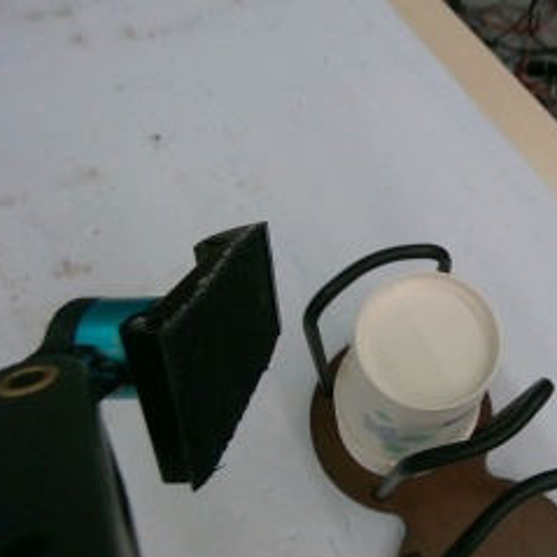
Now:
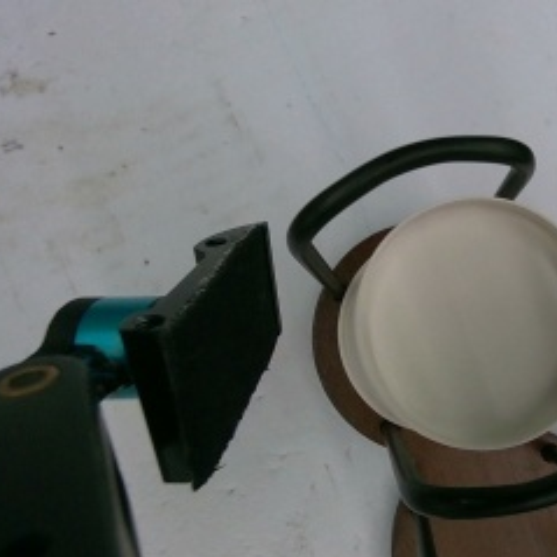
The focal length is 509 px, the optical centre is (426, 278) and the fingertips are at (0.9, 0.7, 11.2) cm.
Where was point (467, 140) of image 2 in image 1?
[407, 246]
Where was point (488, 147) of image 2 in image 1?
[421, 250]
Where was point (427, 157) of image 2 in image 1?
[385, 257]
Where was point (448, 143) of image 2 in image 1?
[396, 248]
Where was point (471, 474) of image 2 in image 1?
[452, 522]
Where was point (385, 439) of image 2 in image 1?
[380, 505]
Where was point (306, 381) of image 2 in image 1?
[308, 469]
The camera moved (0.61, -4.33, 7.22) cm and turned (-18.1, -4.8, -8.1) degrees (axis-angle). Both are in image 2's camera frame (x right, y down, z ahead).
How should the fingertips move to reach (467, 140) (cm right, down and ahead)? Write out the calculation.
Match in image 1: (407, 246)
Lens distortion: small
Without the rotation = (407, 246) rotated by (18.1, 4.8, 8.1) degrees = (467, 76)
Parallax in y = 76 − 140 = -64 px
Pixels from centre = 76 − 278 = -202 px
Depth = (focal length × move down − pixels from centre × move ahead) ÷ parallax = (509 × (-4.33) − (-202) × 7.22) ÷ (-64) = (-2203.97 − (-1458.44)) ÷ (-64) = -745.53 ÷ (-64) = 11.6 cm
Right of the camera = (x − centre x) × depth ÷ focal length = (467 − 426) × 11.6 ÷ 509 = 0.9 cm
Down from the camera = (y − centre y) × depth ÷ focal length = (140 − 278) × 11.6 ÷ 509 = -3.1 cm
Offset = (right, down, depth) − fingertips = (0.9, -3.1, 11.6) − (0.9, 0.7, 11.2) = (0.0, -3.8, 0.4) cm
If I closed now, would that point be between the fingertips? no
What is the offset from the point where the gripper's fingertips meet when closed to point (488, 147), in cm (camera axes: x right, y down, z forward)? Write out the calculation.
Match in image 1: (421, 250)
Lens distortion: small
Without the rotation = (421, 250) rotated by (18.1, 4.8, 8.1) degrees = (481, 83)
Parallax in y = 83 − 147 = -64 px
Pixels from centre = 83 − 278 = -195 px
Depth = (focal length × move down − pixels from centre × move ahead) ÷ parallax = (509 × (-4.33) − (-195) × 7.22) ÷ (-64) = (-2203.97 − (-1407.9)) ÷ (-64) = -796.07 ÷ (-64) = 12.4 cm
Right of the camera = (x − centre x) × depth ÷ focal length = (488 − 426) × 12.4 ÷ 509 = 1.5 cm
Down from the camera = (y − centre y) × depth ÷ focal length = (147 − 278) × 12.4 ÷ 509 = -3.2 cm
Offset = (right, down, depth) − fingertips = (1.5, -3.2, 12.4) − (0.9, 0.7, 11.2) = (0.6, -3.9, 1.2) cm
If I closed now, would that point be between the fingertips? no
